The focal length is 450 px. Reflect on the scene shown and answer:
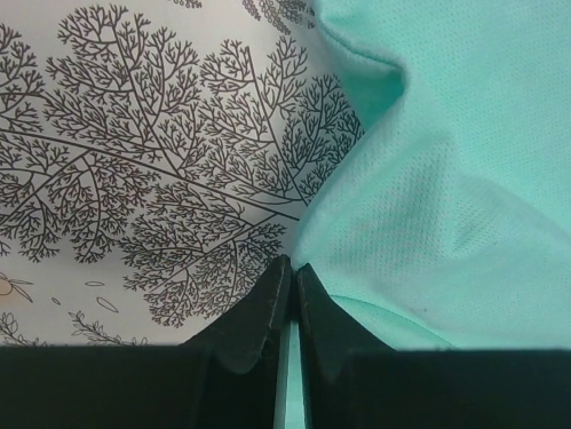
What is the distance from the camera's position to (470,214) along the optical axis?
15.6cm

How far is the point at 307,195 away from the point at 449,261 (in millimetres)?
57

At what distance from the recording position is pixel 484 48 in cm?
13.8

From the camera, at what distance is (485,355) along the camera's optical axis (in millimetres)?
32

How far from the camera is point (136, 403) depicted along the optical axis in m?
0.03

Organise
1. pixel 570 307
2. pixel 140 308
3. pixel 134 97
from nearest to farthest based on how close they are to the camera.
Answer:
pixel 134 97 → pixel 140 308 → pixel 570 307

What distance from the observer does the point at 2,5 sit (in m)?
0.11

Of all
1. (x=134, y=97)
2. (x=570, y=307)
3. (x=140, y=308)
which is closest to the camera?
(x=134, y=97)

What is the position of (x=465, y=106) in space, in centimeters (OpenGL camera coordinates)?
(5.9, 3.5, -14.5)

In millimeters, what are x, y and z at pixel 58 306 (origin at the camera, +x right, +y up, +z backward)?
(-77, -31, -154)

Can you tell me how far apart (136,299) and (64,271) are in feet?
0.08

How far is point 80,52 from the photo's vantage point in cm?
12.0

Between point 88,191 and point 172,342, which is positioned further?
point 172,342

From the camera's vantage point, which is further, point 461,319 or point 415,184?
point 461,319

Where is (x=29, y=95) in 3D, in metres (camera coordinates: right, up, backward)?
(-0.069, 0.032, -0.122)

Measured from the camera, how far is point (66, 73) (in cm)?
12.1

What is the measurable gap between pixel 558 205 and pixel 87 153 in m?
0.17

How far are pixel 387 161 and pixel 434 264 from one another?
0.05 metres

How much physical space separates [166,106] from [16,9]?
43mm

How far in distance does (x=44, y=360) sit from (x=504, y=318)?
0.626 feet

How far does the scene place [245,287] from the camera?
16.6cm

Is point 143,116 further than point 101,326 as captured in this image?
No

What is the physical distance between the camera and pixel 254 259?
16.1 centimetres
